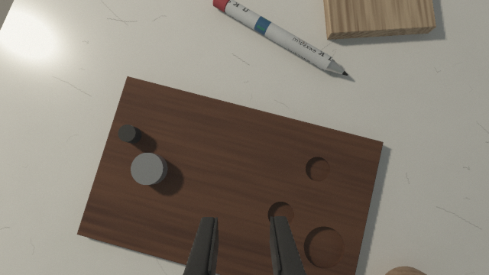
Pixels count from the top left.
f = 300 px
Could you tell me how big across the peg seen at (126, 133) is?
approximately 1.3 centimeters
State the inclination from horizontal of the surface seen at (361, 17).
approximately 0 deg
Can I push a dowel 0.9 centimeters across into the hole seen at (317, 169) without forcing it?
yes
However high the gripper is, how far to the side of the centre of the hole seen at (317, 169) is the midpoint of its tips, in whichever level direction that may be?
approximately 6.1 centimeters
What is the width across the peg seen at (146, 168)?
approximately 2.4 centimeters
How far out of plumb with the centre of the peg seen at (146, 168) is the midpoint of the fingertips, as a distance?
approximately 7.7 centimeters
